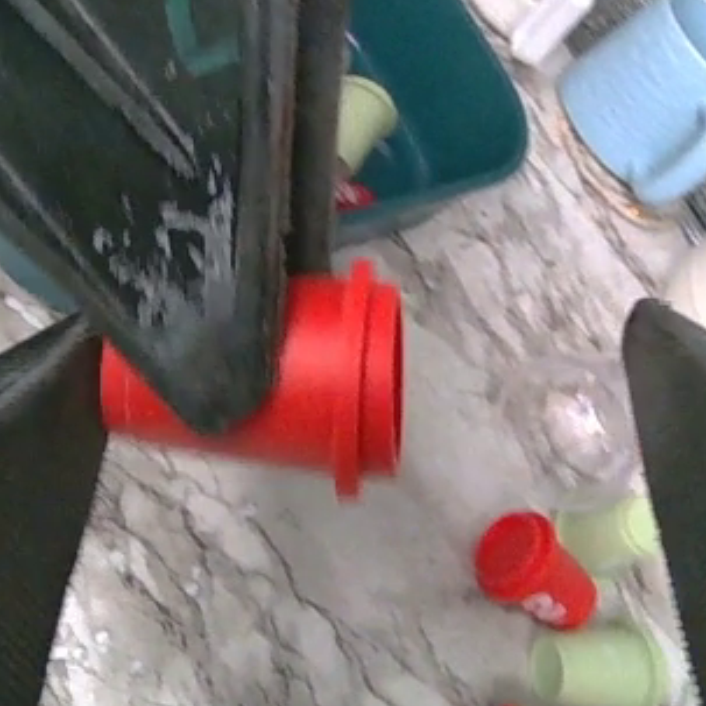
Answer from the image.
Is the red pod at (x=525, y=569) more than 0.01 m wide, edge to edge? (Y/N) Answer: Y
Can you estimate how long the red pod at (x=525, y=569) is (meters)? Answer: 0.049
